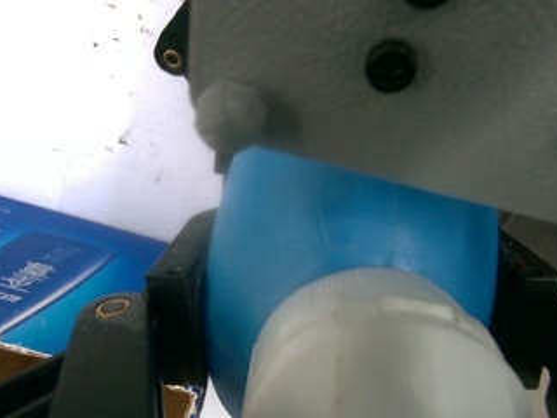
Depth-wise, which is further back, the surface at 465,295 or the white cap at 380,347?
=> the surface at 465,295
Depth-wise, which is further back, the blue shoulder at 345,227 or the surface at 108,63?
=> the surface at 108,63
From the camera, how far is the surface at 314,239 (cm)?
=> about 6.8 centimetres
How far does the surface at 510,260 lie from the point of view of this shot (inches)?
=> about 3.0 inches
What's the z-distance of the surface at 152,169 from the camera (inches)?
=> about 13.1 inches
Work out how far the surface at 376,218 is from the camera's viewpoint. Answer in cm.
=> about 6.7 centimetres
